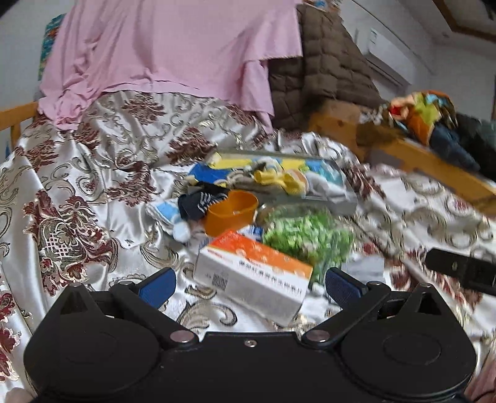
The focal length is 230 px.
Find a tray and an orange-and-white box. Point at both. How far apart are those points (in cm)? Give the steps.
Tray: at (344, 207), depth ≈ 43.8 cm
Orange-and-white box: at (253, 273), depth ≈ 24.2 cm
Gap across the image ≈ 19.9 cm
Depth gap = 43.8 - 24.2 = 19.6 cm
Total distance = √(gap across the image² + depth gap²) = √(19.9² + 19.6²) = 27.9 cm
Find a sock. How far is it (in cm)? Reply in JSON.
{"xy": [201, 198], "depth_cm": 30.6}
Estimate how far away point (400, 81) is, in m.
1.559
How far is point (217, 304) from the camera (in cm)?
22.6
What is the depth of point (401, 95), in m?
1.768
